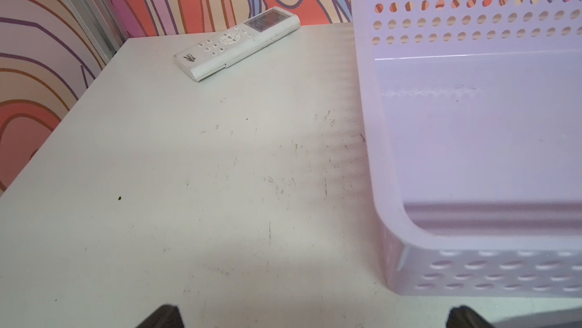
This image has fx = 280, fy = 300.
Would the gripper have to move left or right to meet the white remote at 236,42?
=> Left.
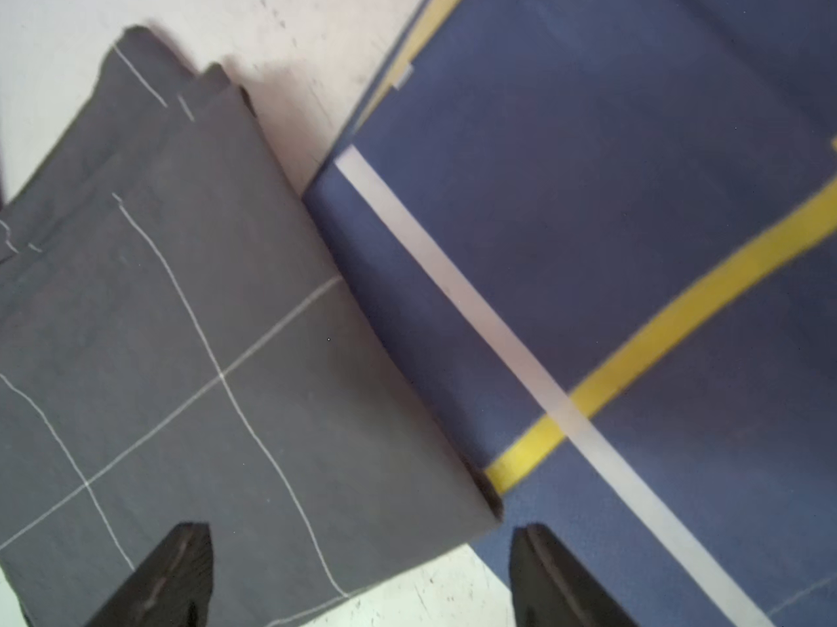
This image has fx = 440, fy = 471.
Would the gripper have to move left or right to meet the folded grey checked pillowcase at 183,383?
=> Left.
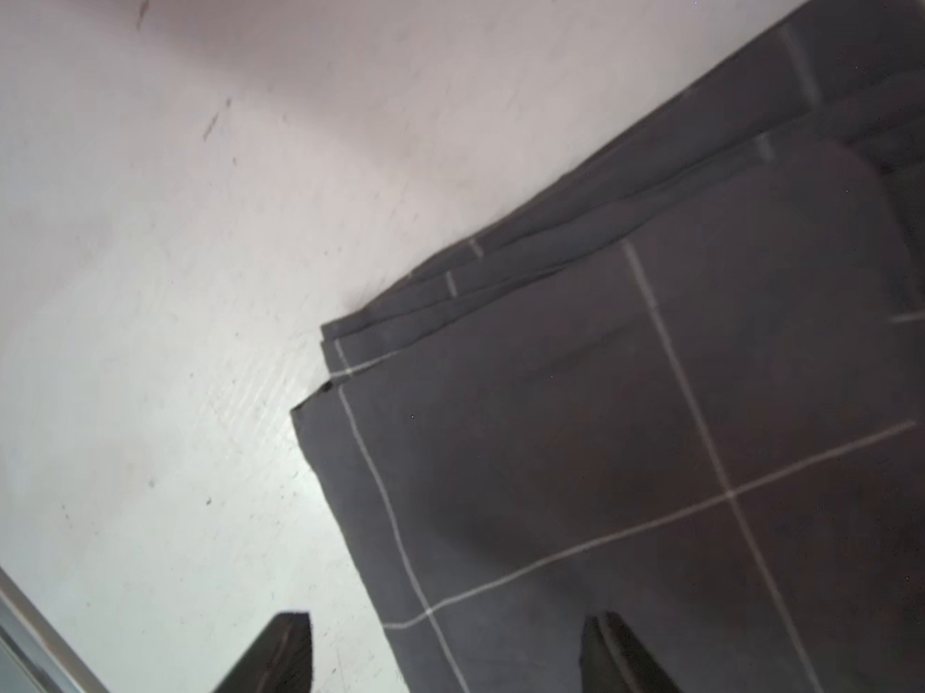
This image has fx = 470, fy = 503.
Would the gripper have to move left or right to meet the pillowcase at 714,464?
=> Right.
